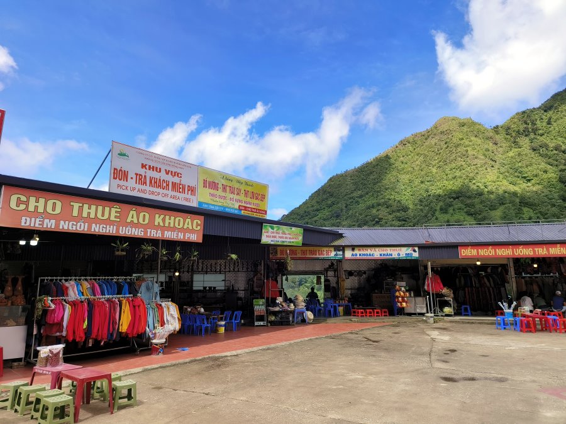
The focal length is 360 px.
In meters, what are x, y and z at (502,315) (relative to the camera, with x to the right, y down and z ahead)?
(10.12, 4.79, 16.45)

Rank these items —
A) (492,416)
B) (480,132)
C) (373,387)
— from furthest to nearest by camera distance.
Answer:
(480,132)
(373,387)
(492,416)

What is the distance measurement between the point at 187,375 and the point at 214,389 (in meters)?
1.29

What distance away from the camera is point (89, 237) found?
1338 centimetres

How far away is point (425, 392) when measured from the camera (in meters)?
5.88

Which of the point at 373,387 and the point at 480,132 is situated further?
the point at 480,132

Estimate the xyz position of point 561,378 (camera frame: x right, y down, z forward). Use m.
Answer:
(5.18, 3.10, 6.64)

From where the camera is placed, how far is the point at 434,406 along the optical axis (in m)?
5.25

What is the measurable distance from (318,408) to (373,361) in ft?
11.6

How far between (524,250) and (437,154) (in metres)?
54.1

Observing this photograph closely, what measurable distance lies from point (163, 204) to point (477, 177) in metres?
54.1

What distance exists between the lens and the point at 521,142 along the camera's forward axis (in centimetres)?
5931

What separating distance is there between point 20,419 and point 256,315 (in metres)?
10.6

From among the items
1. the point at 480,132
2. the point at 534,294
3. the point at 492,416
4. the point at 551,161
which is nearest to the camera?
the point at 492,416

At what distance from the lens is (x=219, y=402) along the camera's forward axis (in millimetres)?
5637

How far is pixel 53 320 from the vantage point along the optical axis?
794cm

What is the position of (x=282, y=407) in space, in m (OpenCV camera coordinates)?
(0.00, 2.95, 5.38)

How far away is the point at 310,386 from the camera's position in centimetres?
641

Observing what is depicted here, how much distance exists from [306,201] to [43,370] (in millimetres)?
64069

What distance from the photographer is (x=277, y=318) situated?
50.2 ft

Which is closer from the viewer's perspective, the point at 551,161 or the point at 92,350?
the point at 92,350

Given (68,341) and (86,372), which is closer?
(86,372)

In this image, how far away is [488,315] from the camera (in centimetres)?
1717
